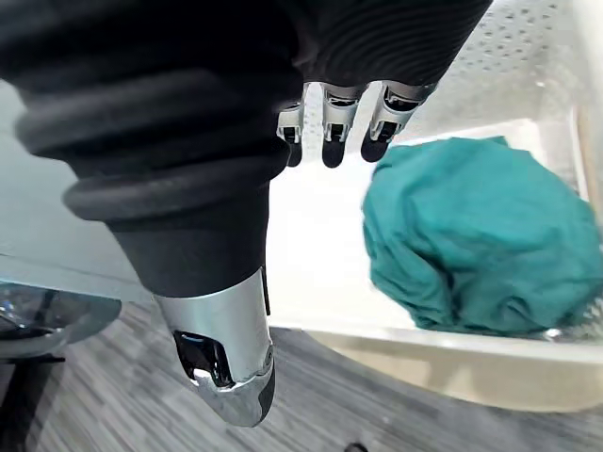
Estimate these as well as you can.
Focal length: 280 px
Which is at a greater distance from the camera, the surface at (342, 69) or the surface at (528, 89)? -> The surface at (528, 89).
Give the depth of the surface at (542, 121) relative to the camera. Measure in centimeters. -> About 28.2 cm.
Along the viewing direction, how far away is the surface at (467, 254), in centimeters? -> About 24.6 cm.
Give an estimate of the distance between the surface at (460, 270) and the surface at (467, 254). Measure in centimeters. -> About 1.6 cm.
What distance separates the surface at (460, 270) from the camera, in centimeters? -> About 25.2 cm.
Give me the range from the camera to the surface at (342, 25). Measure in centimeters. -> About 5.6 cm.
